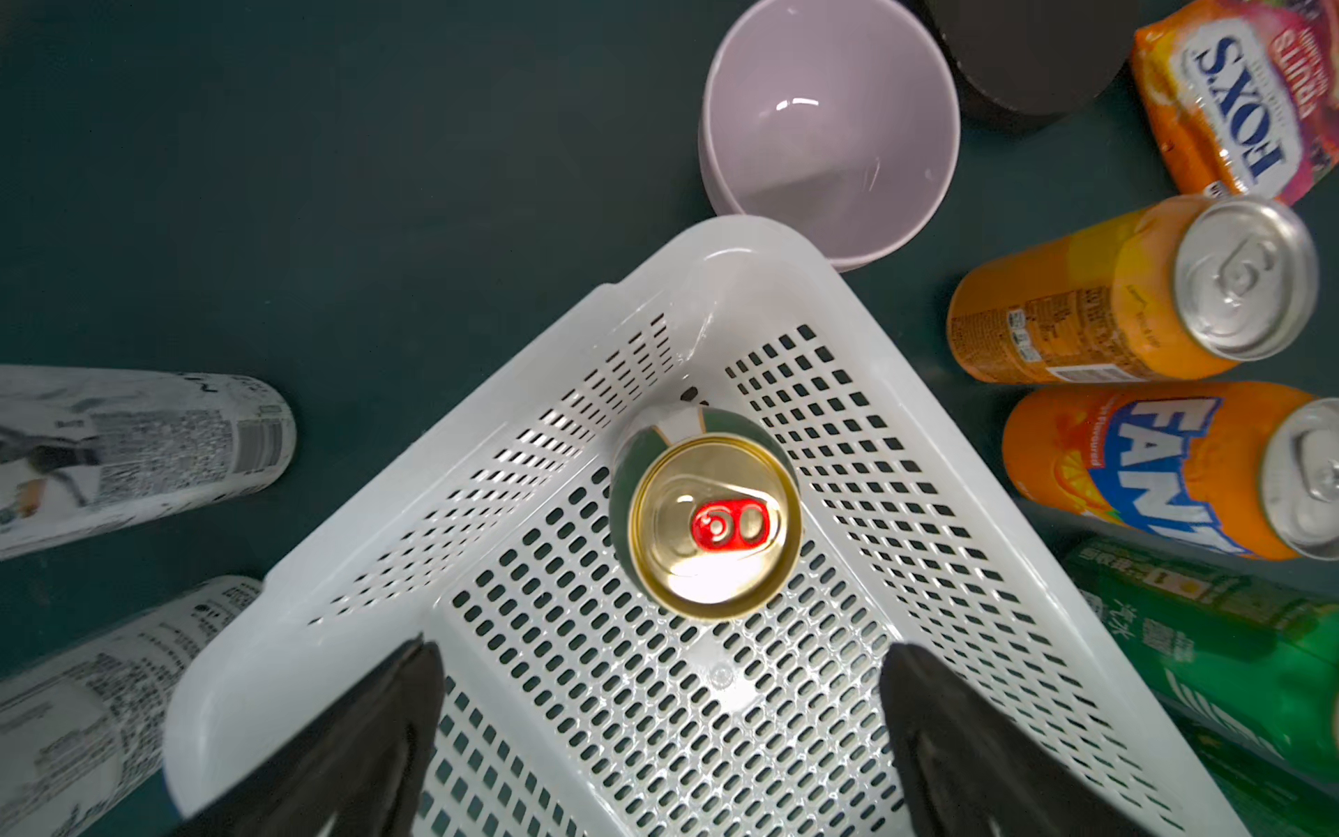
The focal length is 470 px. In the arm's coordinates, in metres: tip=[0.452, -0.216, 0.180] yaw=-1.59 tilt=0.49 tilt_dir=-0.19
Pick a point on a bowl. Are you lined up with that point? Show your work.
Bowl: pixel (830, 126)
Where the gripper would land: (649, 583)
Error right in the image: about 0.095 m
Error up in the image: about 0.179 m
Image right, in the arm's axes = (cos(yaw), sin(yaw)) = (cos(-1.59), sin(-1.59)) = (-0.019, -1.000)
Image up, in the arm's axes = (-sin(yaw), cos(yaw)) = (1.000, -0.019)
Move = error right * image right + error up * image up = 0.095 * (-0.019, -1.000) + 0.179 * (1.000, -0.019) = (0.177, -0.098) m
New position = tip + move = (0.452, -0.216) + (0.177, -0.098) = (0.629, -0.314) m
Length of the move = sqrt(0.177^2 + (-0.098)^2) = 0.202 m
Lined up (within 0.02 m)? 0.202 >= 0.02, so no
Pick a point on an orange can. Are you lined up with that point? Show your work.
Orange can: pixel (1178, 291)
Where the gripper would land: (649, 583)
Error right in the image: about 0.174 m
Error up in the image: about 0.085 m
Image right, in the arm's axes = (cos(yaw), sin(yaw)) = (cos(-1.59), sin(-1.59)) = (-0.019, -1.000)
Image up, in the arm's axes = (-sin(yaw), cos(yaw)) = (1.000, -0.019)
Move = error right * image right + error up * image up = 0.174 * (-0.019, -1.000) + 0.085 * (1.000, -0.019) = (0.082, -0.176) m
New position = tip + move = (0.452, -0.216) + (0.082, -0.176) = (0.534, -0.392) m
Length of the move = sqrt(0.082^2 + (-0.176)^2) = 0.194 m
Lined up (within 0.02 m)? 0.194 >= 0.02, so no
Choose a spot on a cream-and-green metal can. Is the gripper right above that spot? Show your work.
Cream-and-green metal can: pixel (704, 495)
Where the gripper would land: (649, 583)
Error right in the image: about 0.017 m
Error up in the image: about 0.025 m
Image right, in the arm's axes = (cos(yaw), sin(yaw)) = (cos(-1.59), sin(-1.59)) = (-0.019, -1.000)
Image up, in the arm's axes = (-sin(yaw), cos(yaw)) = (1.000, -0.019)
Move = error right * image right + error up * image up = 0.017 * (-0.019, -1.000) + 0.025 * (1.000, -0.019) = (0.025, -0.017) m
New position = tip + move = (0.452, -0.216) + (0.025, -0.017) = (0.477, -0.233) m
Length of the move = sqrt(0.025^2 + (-0.017)^2) = 0.030 m
Lined up (within 0.02 m)? 0.030 >= 0.02, so no
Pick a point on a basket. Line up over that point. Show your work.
Basket: pixel (625, 719)
Where the gripper would land: (649, 583)
Error right in the image: about -0.007 m
Error up in the image: about -0.108 m
Image right, in the arm's axes = (cos(yaw), sin(yaw)) = (cos(-1.59), sin(-1.59)) = (-0.019, -1.000)
Image up, in the arm's axes = (-sin(yaw), cos(yaw)) = (1.000, -0.019)
Move = error right * image right + error up * image up = -0.007 * (-0.019, -1.000) + (-0.108) * (1.000, -0.019) = (-0.108, 0.009) m
New position = tip + move = (0.452, -0.216) + (-0.108, 0.009) = (0.344, -0.207) m
Length of the move = sqrt((-0.108)^2 + 0.009^2) = 0.108 m
Lined up to begin with (within 0.02 m)? 0.108 >= 0.02, so no
